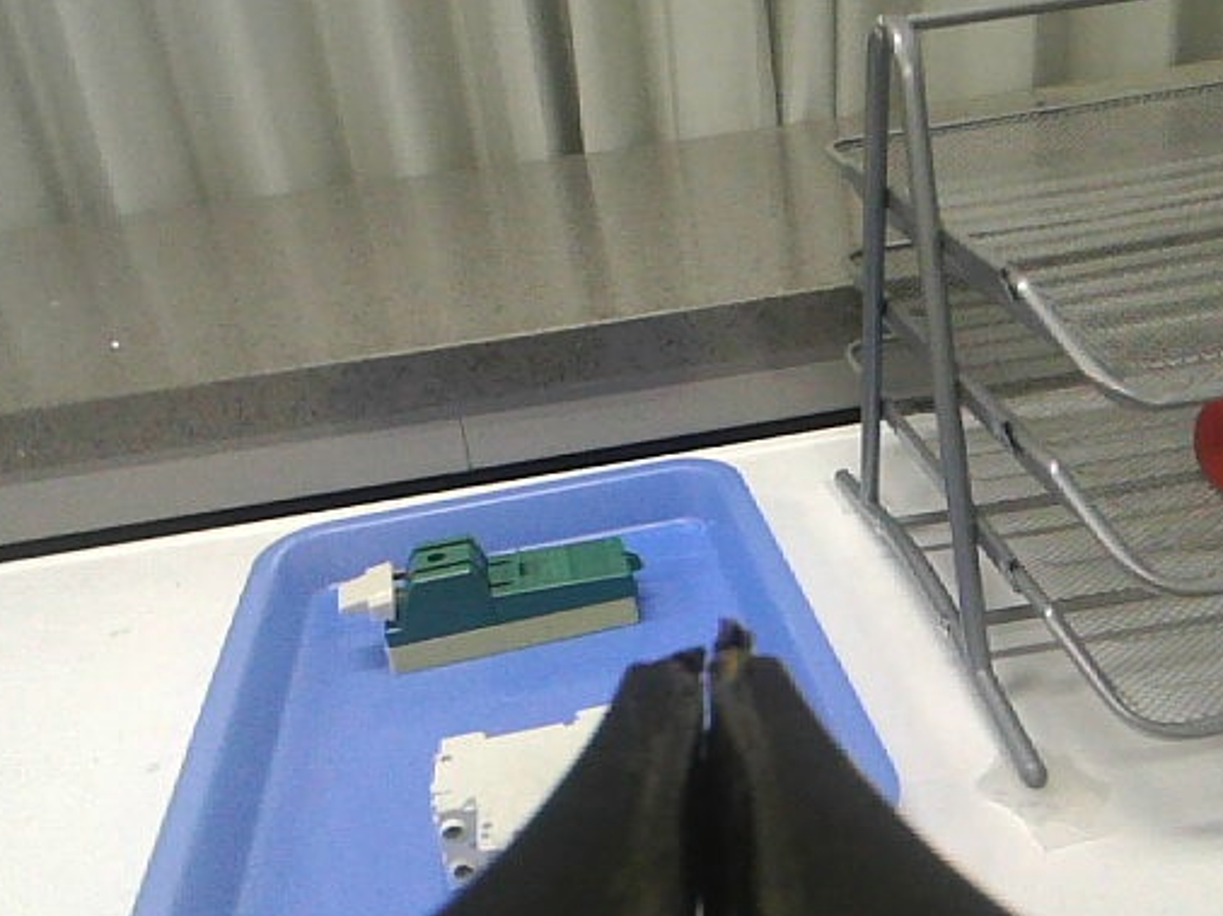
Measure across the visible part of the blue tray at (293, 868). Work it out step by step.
Actual span: about 26.6 cm
Opposite edges: (172, 803), (804, 597)
Span in pixels = sqrt((804 - 172)^2 + (803 - 597)^2) = 665 px
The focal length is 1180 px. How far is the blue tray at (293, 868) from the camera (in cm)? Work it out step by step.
Depth = focal length * actual span / span in pixels = 1180 * 26.6 / 665 = 47.2 cm
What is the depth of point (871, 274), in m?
0.55
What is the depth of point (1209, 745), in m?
0.46
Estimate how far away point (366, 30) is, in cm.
117.6
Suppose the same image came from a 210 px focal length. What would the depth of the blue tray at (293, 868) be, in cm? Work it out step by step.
Depth = focal length * actual span / span in pixels = 210 * 26.6 / 665 = 8.4 cm
